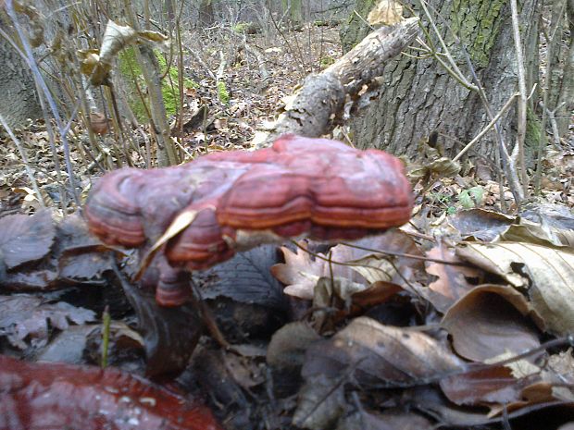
Give the 3D distance separating the curled dry leaf at 380,354 and the shelf mushroom at 249,202. Answer in centimetres. Reply in plain English. Answer: The segment joining the curled dry leaf at 380,354 and the shelf mushroom at 249,202 has a length of 8.2 centimeters.
Which is nearer in depth, the wet dark leaf at 491,324 or the shelf mushroom at 249,202? Reply in plain English. Answer: Out of the wet dark leaf at 491,324 and the shelf mushroom at 249,202, closest to the camera is the shelf mushroom.
The wet dark leaf at 491,324 from the spot at 9,225, distance in centimetres? Reply in plain English. Answer: The distance from the wet dark leaf at 491,324 to the spot at 9,225 is 23.4 centimeters.
